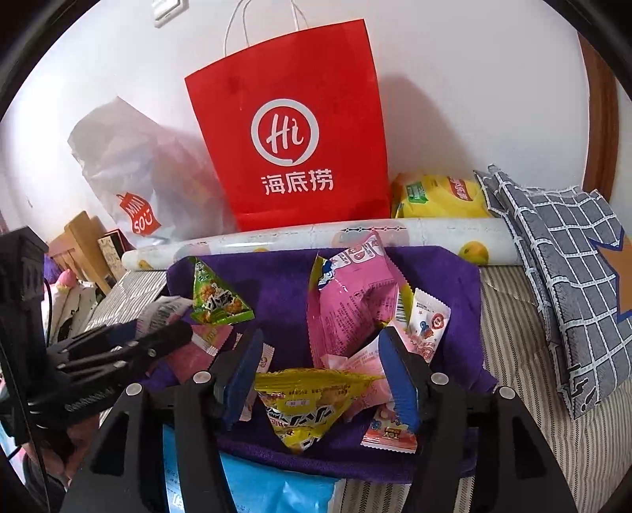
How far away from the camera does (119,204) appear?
1.010ft

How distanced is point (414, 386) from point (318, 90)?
0.258 meters

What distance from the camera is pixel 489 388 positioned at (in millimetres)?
113

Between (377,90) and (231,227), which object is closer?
(377,90)

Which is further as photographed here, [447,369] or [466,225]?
[466,225]

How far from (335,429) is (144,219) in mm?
402

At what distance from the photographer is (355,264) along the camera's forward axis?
0.185 meters

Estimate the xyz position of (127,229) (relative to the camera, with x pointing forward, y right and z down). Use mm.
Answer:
(353, -369, -75)

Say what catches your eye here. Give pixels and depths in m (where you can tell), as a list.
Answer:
- green triangular packet [215,300]: 0.234 m
- purple towel [277,284]: 0.270 m
- grey checked cloth [561,276]
- pink packet [356,308]: 0.169 m
- yellow packet [304,407]: 0.117 m
- rolled patterned sheet [356,237]

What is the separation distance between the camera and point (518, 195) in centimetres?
19.3

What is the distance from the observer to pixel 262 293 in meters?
0.266

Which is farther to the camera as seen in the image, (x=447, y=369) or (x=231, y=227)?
(x=231, y=227)

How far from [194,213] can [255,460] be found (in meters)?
0.338

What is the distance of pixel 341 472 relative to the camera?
0.099 meters

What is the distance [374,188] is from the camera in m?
0.265

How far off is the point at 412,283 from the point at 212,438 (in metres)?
0.220

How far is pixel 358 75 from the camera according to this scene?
17.9 cm

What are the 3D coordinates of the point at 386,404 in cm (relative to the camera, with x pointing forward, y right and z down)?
(13.8, 4.3, 8.9)
